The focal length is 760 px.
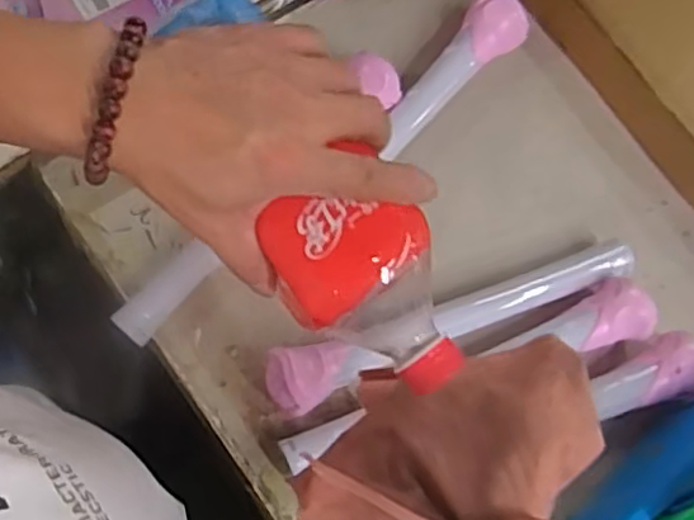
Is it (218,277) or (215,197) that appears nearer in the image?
(215,197)

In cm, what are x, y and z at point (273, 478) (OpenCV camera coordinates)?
(-5.8, 17.0, 57.5)

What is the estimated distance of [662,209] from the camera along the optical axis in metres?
0.71

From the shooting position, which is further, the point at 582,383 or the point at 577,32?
the point at 577,32

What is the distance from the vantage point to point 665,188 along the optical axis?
0.72 meters

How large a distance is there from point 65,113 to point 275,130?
83mm

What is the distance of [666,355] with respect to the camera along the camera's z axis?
0.62 m

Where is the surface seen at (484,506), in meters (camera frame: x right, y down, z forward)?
(0.066, 0.121, 0.374)

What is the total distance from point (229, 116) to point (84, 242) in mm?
356

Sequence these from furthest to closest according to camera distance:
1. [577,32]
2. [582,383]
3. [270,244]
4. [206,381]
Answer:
[577,32] → [206,381] → [582,383] → [270,244]

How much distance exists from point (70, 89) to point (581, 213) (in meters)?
0.51

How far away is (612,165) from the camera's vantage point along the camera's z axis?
710mm

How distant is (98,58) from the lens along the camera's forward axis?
0.973ft

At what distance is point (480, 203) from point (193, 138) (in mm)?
423

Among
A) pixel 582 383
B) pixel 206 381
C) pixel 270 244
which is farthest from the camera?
pixel 206 381

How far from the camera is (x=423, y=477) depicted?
39.8 cm

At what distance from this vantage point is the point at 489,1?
689 mm

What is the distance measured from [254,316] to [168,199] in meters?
0.30

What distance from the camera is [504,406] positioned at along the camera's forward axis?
0.40 meters

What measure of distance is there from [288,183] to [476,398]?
17.0cm

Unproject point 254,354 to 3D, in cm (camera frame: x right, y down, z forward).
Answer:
(-7.5, 7.6, 60.0)

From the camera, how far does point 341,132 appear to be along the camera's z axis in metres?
0.34
